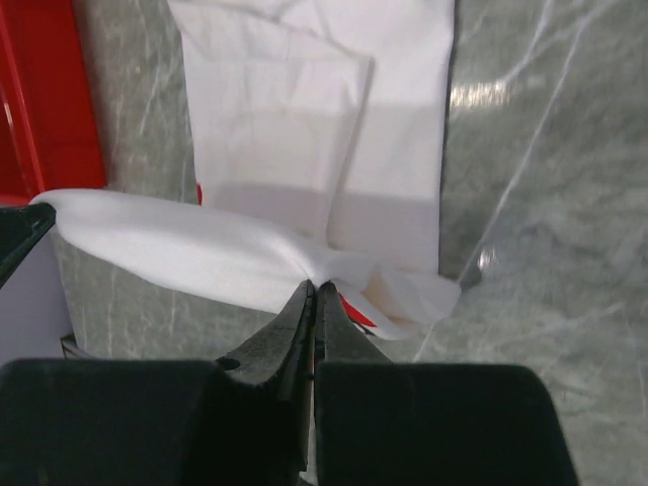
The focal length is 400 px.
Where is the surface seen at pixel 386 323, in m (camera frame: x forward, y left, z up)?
(0.198, -0.027, -0.041)

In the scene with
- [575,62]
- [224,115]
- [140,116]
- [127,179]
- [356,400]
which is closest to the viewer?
[356,400]

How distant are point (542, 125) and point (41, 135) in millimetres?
480

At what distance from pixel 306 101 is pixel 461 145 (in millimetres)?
123

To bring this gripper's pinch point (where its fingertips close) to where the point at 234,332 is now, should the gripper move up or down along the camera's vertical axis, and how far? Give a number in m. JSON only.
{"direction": "down", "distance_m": 0.081}

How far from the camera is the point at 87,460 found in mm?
29

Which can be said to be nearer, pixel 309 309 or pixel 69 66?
pixel 309 309

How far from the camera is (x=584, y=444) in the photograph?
253 mm

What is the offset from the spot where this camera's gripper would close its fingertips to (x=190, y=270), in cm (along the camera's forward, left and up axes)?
(7.1, 7.3, 0.2)

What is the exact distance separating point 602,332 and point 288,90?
27.0cm

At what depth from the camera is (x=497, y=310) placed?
0.263 meters

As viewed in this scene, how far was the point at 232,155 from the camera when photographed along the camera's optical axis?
0.363 meters

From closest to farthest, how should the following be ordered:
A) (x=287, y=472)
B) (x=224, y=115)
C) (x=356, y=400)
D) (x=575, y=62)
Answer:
(x=356, y=400) → (x=287, y=472) → (x=575, y=62) → (x=224, y=115)

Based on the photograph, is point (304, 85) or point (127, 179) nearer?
point (304, 85)

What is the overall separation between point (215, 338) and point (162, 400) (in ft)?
1.476

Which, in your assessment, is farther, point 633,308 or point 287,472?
point 633,308

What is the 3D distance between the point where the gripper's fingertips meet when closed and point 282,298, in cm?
5.7

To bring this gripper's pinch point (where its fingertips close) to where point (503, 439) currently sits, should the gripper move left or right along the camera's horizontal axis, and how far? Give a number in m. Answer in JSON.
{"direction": "right", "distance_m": 0.018}

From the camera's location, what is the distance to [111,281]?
22.26 inches

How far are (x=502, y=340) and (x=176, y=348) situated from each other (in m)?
0.405

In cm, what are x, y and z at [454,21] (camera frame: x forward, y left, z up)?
(23.3, -7.2, 13.0)

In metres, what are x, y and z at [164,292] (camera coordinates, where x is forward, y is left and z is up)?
(0.491, 0.208, -0.063)

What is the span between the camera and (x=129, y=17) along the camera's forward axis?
39.8cm

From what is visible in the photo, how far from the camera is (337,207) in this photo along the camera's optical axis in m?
0.314

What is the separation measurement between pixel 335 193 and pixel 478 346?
15.3 centimetres

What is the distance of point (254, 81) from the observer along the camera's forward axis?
0.327 metres

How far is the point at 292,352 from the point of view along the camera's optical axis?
3.32 inches
